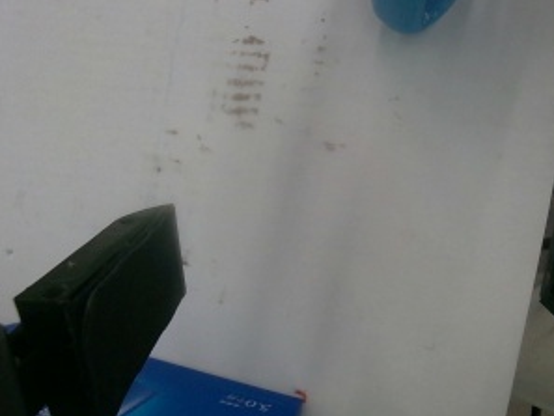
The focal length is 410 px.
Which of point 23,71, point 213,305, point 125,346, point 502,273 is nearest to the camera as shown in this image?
point 125,346

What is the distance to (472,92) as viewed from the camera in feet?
0.92

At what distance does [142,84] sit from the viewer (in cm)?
34.0

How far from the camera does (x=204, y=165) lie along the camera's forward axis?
32.5 centimetres

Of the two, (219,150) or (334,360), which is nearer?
(334,360)

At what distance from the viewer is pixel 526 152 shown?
0.27 m

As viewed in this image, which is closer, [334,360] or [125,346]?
[125,346]

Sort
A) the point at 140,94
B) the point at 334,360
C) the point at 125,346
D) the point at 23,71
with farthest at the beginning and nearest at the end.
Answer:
1. the point at 23,71
2. the point at 140,94
3. the point at 334,360
4. the point at 125,346

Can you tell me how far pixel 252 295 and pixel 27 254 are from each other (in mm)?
196

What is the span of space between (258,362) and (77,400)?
25.7 cm

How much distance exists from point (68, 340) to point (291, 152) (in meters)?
0.26

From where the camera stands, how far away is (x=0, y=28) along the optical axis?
37.2 cm

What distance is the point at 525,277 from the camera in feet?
0.88

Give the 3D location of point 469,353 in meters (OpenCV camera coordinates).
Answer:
(0.137, 0.104, 0.275)

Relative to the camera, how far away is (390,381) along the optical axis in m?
0.29

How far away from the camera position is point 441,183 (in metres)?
0.28

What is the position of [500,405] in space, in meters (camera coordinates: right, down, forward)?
(0.158, 0.140, 0.269)

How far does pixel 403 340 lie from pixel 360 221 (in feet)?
0.30

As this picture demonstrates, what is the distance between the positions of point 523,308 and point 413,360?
0.283 ft

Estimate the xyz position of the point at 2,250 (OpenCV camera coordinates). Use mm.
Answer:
(-228, 36, 365)

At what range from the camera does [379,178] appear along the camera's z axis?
293 mm

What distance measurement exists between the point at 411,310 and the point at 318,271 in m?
0.07
